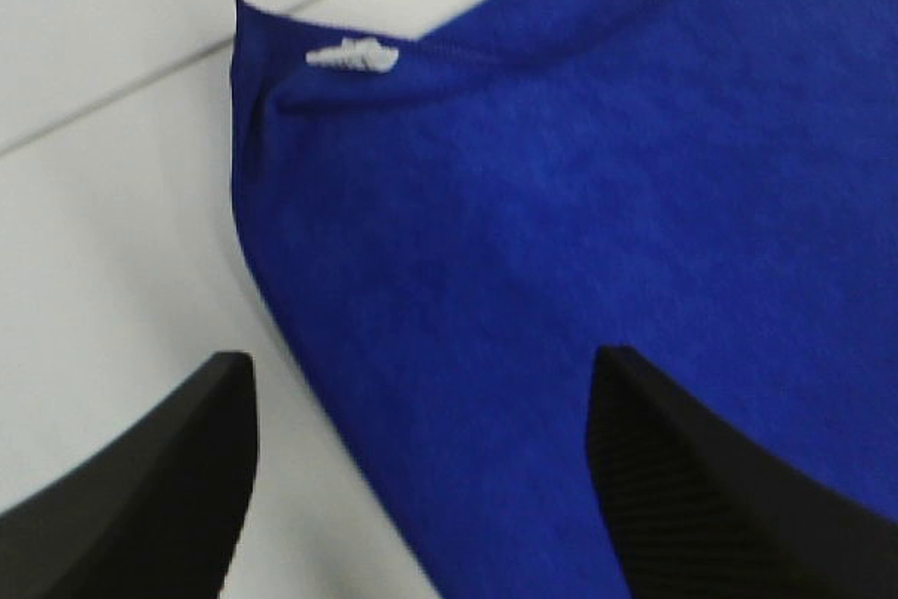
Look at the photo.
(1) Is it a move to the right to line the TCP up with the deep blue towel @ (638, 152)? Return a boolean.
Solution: True
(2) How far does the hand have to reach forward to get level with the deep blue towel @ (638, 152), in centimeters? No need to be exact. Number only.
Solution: 20
